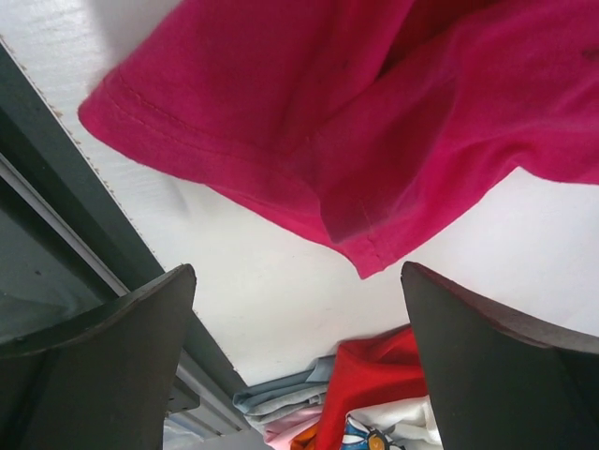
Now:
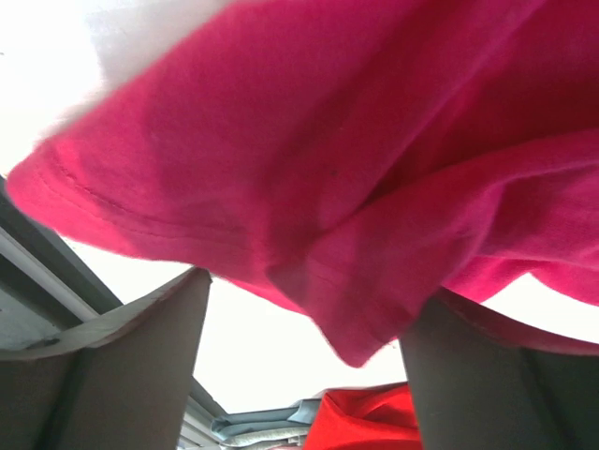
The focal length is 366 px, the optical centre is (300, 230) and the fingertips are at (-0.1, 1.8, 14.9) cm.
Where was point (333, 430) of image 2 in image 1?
[351, 378]
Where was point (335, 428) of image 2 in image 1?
[353, 376]
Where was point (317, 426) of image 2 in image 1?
[336, 376]
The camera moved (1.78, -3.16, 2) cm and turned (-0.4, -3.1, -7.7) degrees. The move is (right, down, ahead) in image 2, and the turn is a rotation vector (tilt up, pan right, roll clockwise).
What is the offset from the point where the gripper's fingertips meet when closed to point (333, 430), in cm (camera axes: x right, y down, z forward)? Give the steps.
In image 1: (351, 378)
Lens distortion: small
With the camera's turn undone = (351, 378) rotated by (0.4, 3.1, 7.7) degrees = (351, 383)
Parallax in y = 383 − 430 = -47 px
Pixels from centre = 383 − 230 = 153 px
Depth = (focal length × move down − pixels from centre × move ahead) ÷ parallax = (366 × (-3.16) − 153 × 2) ÷ (-47) = (-1156.56 − 306) ÷ (-47) = -1462.56 ÷ (-47) = 31.1 cm
Right of the camera ≈ 2.8 cm
Down from the camera ≈ 17.2 cm
Offset = (right, down, depth) − fingertips = (2.8, 17.2, 31.1) − (-0.1, 1.8, 14.9) = (2.9, 15.4, 16.2) cm
Between the fingers? no
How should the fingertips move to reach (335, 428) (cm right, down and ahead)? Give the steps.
In image 1: (353, 376)
Lens distortion: small
With the camera's turn undone = (353, 376) rotated by (0.4, 3.1, 7.7) degrees = (353, 381)
Parallax in y = 381 − 428 = -47 px
Pixels from centre = 381 − 230 = 151 px
Depth = (focal length × move down − pixels from centre × move ahead) ÷ parallax = (366 × (-3.16) − 151 × 2) ÷ (-47) = (-1156.56 − 302) ÷ (-47) = -1458.56 ÷ (-47) = 31.0 cm
Right of the camera ≈ 3.0 cm
Down from the camera ≈ 16.9 cm
Offset = (right, down, depth) − fingertips = (3.0, 16.9, 31.0) − (-0.1, 1.8, 14.9) = (3.1, 15.1, 16.1) cm
Between the fingers? no
